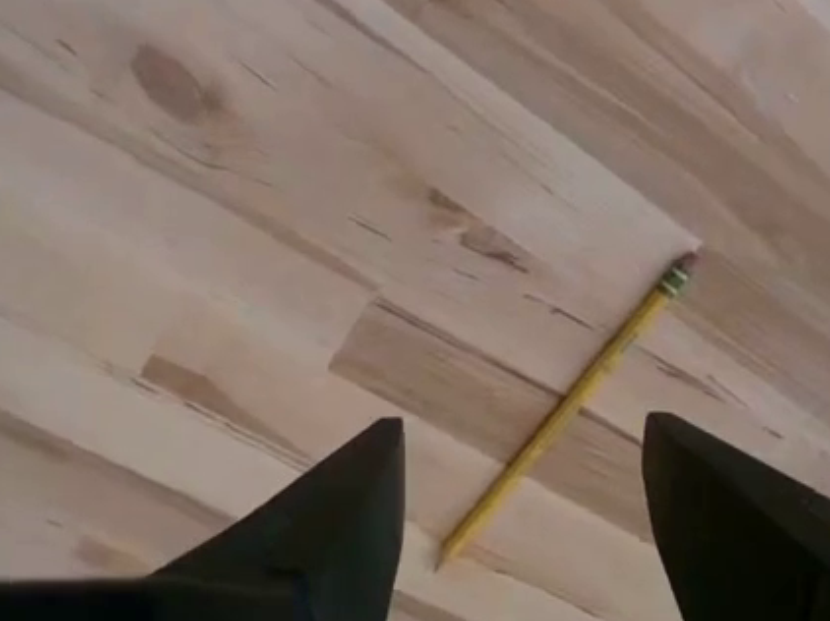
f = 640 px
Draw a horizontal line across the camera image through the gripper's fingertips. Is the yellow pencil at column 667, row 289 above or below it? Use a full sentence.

The yellow pencil at column 667, row 289 appears above the gripper's fingertips in the camera image.

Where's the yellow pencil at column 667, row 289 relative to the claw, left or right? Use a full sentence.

With the gripper as reference, the yellow pencil at column 667, row 289 sits to the right.

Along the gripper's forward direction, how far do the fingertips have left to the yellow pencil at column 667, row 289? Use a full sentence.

In the pointing direction, the distance still to close between the jaws and the yellow pencil at column 667, row 289 is 16 cm.

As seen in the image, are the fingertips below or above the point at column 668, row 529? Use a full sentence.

In the image, the fingertips are above the point at column 668, row 529.

